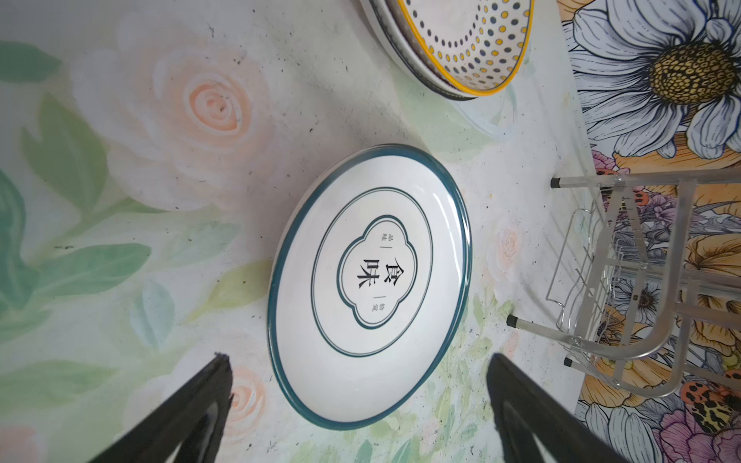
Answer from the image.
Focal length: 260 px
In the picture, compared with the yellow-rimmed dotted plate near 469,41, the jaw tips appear lower.
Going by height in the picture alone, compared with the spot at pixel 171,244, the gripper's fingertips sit lower.
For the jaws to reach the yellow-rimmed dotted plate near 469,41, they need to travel 10.1 centimeters right, 11.9 centimeters up and 21.4 centimeters forward.
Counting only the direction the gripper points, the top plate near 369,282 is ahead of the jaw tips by 8.9 centimeters.
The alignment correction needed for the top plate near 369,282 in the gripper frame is 0.7 centimeters right and 3.2 centimeters down.
